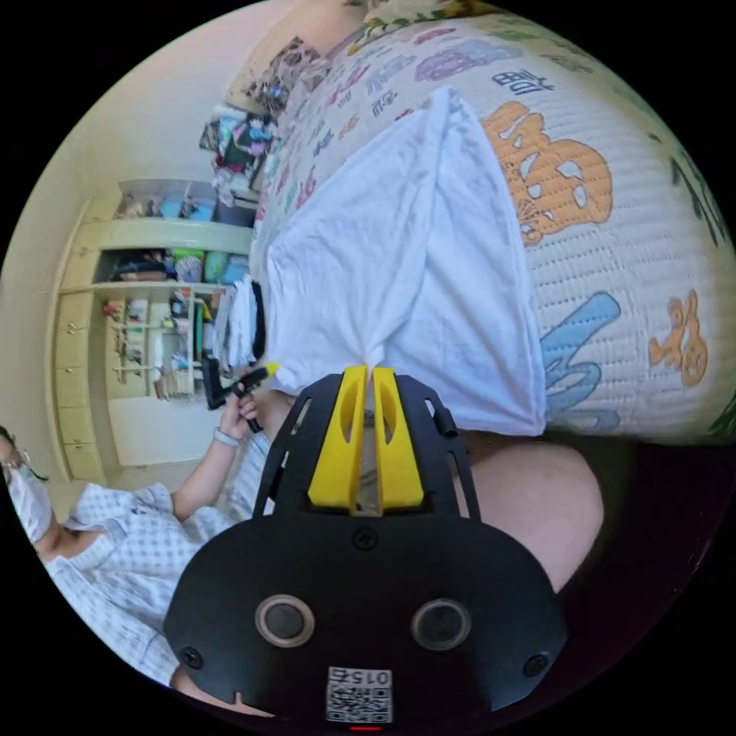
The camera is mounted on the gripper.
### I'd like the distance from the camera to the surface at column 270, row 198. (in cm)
57.8

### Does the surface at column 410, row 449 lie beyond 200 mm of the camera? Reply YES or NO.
NO.

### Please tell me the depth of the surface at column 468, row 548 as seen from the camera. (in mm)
40

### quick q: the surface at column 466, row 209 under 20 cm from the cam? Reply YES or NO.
YES.

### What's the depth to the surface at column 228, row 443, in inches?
15.5

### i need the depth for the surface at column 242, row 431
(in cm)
41.3

